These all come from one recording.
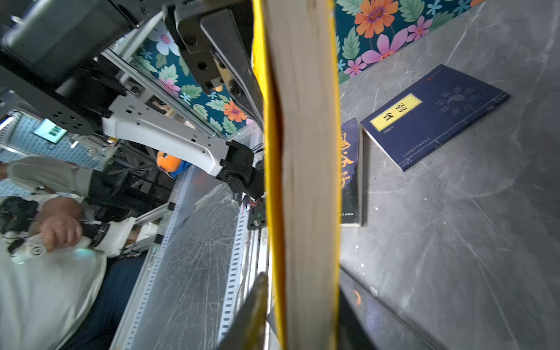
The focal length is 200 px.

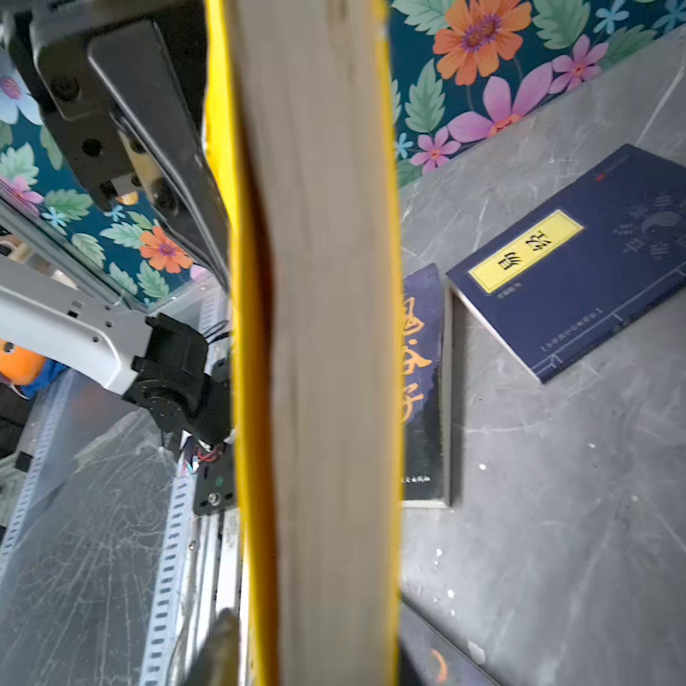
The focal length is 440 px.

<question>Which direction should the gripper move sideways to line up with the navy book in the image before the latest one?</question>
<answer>Right.</answer>
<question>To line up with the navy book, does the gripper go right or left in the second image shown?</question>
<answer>Right.</answer>
